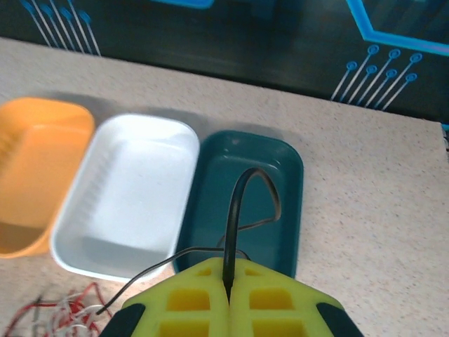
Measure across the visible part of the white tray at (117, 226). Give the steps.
Actual span ~ 24.6 cm
Opposite edges: (104, 279), (145, 115)
Apparent span = sqrt((145 - 104)**2 + (279 - 115)**2) = 169 px
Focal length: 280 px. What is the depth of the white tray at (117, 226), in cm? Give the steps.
Depth = focal length * actual span / apparent span = 280 * 24.6 / 169 = 40.8 cm
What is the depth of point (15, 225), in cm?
41.3
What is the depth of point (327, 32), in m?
0.451
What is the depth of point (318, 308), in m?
0.060
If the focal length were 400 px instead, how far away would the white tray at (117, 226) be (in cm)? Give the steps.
Depth = focal length * actual span / apparent span = 400 * 24.6 / 169 = 58.2 cm
